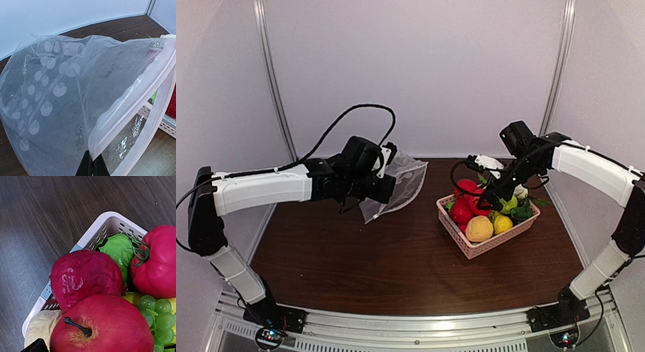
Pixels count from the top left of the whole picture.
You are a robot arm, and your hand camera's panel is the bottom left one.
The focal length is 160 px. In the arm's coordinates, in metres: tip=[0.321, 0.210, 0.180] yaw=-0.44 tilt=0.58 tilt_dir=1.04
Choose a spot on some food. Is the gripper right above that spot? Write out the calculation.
Food: at (97, 336)
Where the gripper would land: (111, 349)
Gap right in the picture ≈ -0.008 m
Gap up in the picture ≈ 0.012 m
Picture right, in the arm's axes = (cos(yaw), sin(yaw)) = (cos(-0.44), sin(-0.44)) = (0.905, -0.426)
Picture up, in the arm's axes = (-sin(yaw), cos(yaw)) = (0.426, 0.905)
Move = gap right × picture right + gap up × picture up = -0.008 × (0.905, -0.426) + 0.012 × (0.426, 0.905) = (-0.002, 0.014) m
New position = tip + move = (0.321, 0.210) + (-0.002, 0.014) = (0.319, 0.224) m
Distance to move = √((-0.002)² + 0.014²) = 0.014 m
Lined up (within 0.02 m)? 0.014 < 0.02, so yes
